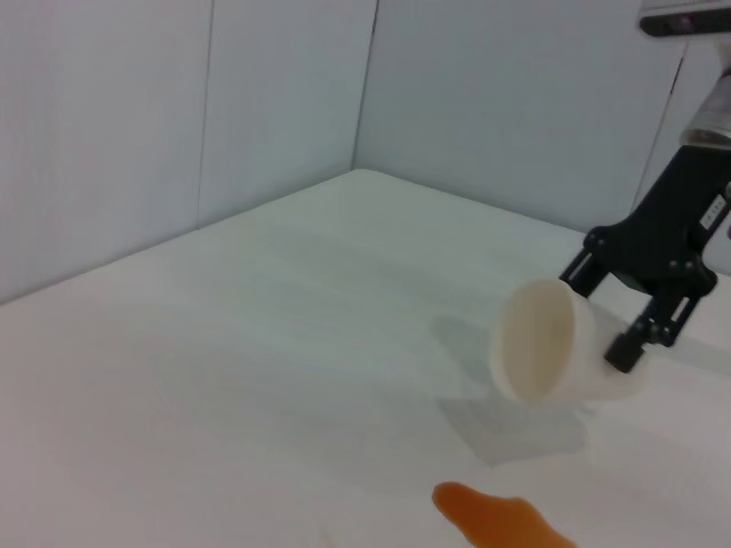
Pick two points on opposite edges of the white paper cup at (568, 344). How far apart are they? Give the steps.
Actual size: about 6.9 cm
Opposite edges: (568, 285), (568, 402)
Apparent size = 402 - 285 = 117 px
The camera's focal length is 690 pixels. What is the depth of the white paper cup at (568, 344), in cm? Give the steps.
Distance = focal length * actual size / apparent size = 690 * 6.9 / 117 = 40.7 cm
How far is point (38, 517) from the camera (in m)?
0.34
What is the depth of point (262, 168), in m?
0.77
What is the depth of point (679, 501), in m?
0.44
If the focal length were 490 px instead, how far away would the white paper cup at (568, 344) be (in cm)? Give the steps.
Distance = focal length * actual size / apparent size = 490 * 6.9 / 117 = 28.9 cm
